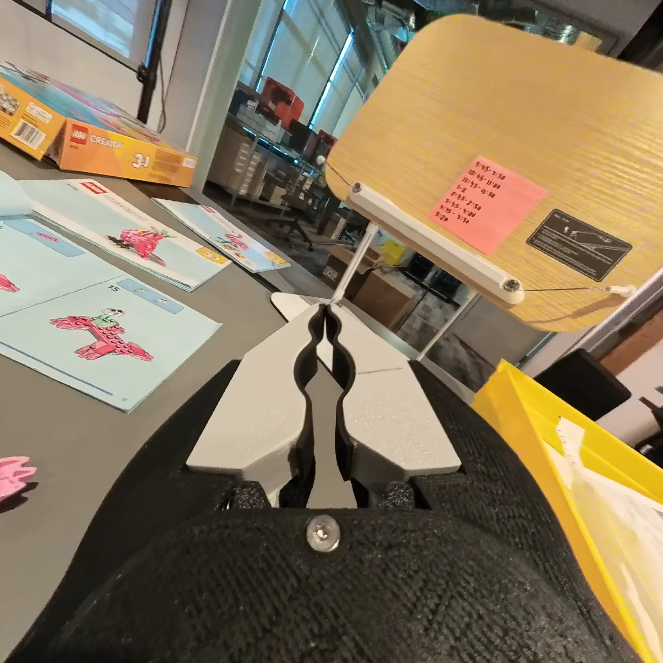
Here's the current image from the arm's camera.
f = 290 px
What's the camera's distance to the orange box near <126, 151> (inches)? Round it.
16 inches.
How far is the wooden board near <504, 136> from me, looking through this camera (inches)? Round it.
12 inches.
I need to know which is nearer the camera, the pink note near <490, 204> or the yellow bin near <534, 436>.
The yellow bin.
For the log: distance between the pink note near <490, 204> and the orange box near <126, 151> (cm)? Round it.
49 centimeters.
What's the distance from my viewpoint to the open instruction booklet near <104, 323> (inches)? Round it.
8 inches.
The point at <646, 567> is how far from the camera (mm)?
146 millimeters.
